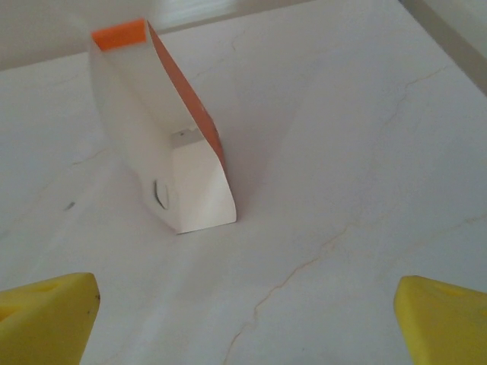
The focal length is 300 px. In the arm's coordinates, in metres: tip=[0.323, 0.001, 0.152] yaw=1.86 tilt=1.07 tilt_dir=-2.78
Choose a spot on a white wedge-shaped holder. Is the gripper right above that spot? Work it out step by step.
White wedge-shaped holder: at (138, 145)
Going straight down, the gripper lands at: (271, 341)
Offset right in the image ≈ -0.101 m
Offset up in the image ≈ 0.140 m
Image right, in the arm's axes = (cos(yaw), sin(yaw)) = (cos(1.86), sin(1.86)) = (-0.285, 0.958)
Image up, in the arm's axes = (-sin(yaw), cos(yaw)) = (-0.958, -0.285)
Move = offset right × image right + offset up × image up = -0.101 × (-0.285, 0.958) + 0.140 × (-0.958, -0.285) = (-0.105, -0.137) m
New position = tip + move = (0.323, 0.001) + (-0.105, -0.137) = (0.218, -0.136) m
Distance to move = √((-0.105)² + (-0.137)²) = 0.173 m
Lined up (within 0.02 m)? 0.173 ≥ 0.02, so no
